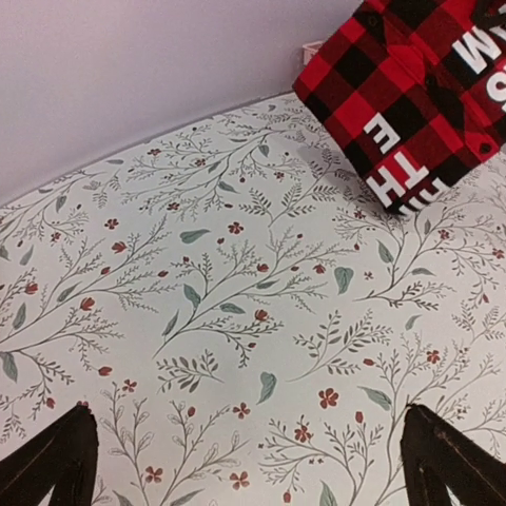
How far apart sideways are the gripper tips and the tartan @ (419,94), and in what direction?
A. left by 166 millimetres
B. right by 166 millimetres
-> B. right by 166 millimetres
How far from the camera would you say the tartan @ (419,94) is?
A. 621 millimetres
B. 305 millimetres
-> B. 305 millimetres
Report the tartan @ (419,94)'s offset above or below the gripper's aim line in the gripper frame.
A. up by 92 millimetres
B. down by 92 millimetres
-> A. up by 92 millimetres
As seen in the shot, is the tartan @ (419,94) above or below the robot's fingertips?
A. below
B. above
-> B. above
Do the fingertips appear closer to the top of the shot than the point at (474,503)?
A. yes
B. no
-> A. yes
